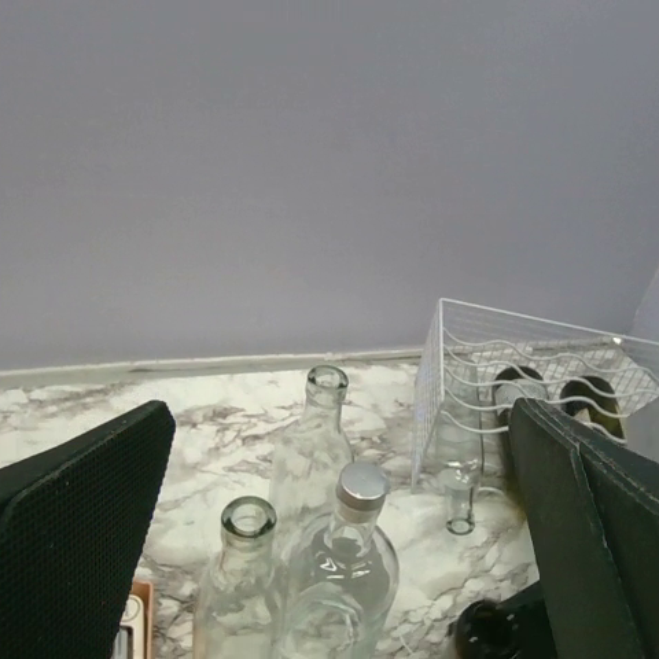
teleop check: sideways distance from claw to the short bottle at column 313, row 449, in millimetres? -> Left: 33 millimetres.
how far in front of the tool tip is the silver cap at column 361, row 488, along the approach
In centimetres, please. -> Roughly 9.0 centimetres.
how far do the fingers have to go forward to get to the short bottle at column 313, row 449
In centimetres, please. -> Roughly 14.0 centimetres.
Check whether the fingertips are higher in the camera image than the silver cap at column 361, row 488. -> Yes.
